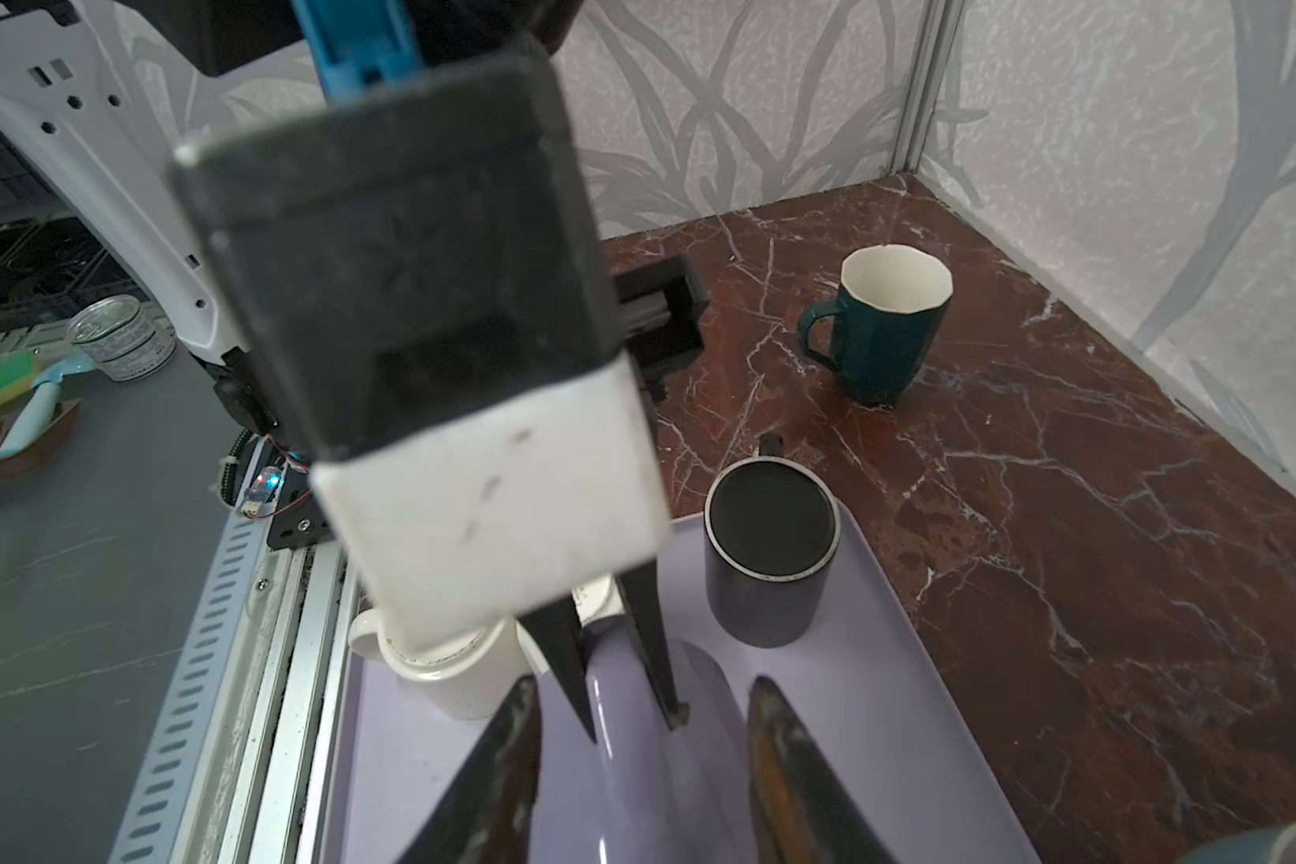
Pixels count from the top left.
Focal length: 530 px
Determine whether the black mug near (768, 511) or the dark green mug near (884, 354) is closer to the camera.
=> black mug
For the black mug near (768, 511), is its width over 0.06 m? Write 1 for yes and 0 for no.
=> 1
